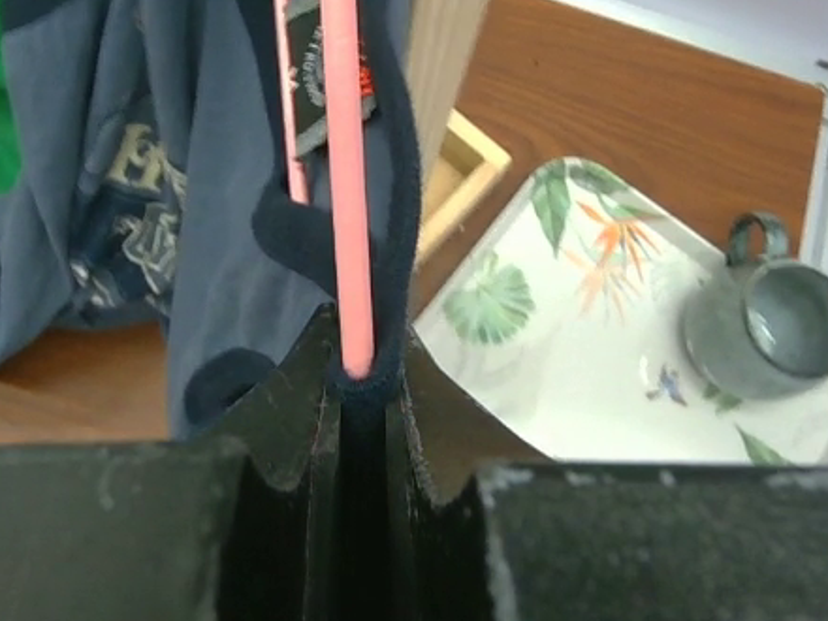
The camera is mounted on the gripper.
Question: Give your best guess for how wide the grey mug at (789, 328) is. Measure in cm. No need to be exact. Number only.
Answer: 10

